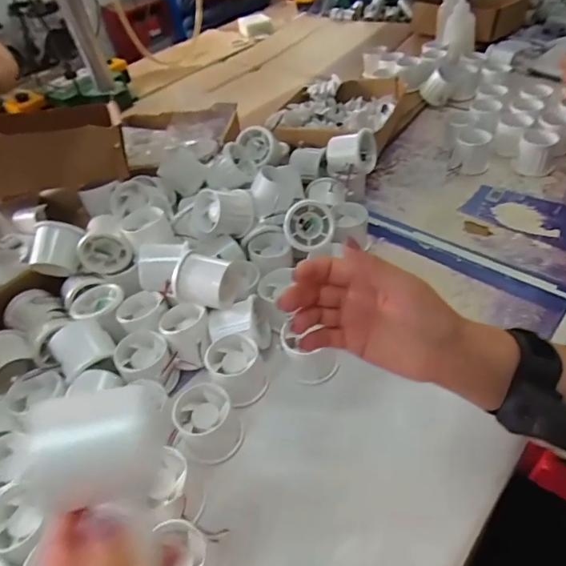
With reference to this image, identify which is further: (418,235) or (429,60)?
(429,60)

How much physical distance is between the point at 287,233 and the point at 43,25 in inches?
92.22

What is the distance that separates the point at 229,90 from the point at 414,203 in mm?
659

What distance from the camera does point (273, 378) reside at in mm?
461

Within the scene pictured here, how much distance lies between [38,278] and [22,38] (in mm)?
2340

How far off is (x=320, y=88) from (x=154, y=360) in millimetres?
581

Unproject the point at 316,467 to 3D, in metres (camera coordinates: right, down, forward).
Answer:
(0.030, 0.164, 0.406)

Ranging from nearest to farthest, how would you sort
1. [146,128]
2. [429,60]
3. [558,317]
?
1. [558,317]
2. [146,128]
3. [429,60]

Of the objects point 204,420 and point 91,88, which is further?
point 91,88

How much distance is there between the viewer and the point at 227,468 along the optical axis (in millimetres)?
407

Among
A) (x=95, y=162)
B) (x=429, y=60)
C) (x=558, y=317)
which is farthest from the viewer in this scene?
(x=429, y=60)

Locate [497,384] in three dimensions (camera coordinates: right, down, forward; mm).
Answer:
(152, 72, 318)

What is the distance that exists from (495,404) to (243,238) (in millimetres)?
326

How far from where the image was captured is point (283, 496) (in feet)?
1.275

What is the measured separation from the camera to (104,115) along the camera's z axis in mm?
708

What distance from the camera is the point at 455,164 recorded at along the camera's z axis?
2.313 ft

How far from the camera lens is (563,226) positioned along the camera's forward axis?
0.586 m

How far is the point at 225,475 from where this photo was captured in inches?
15.89

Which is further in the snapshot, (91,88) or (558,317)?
(91,88)

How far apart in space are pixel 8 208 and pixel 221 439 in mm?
436

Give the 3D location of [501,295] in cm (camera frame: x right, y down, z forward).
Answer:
(25.2, 1.4, 51.6)

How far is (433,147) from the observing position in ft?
2.456

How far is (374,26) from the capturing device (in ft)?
4.293
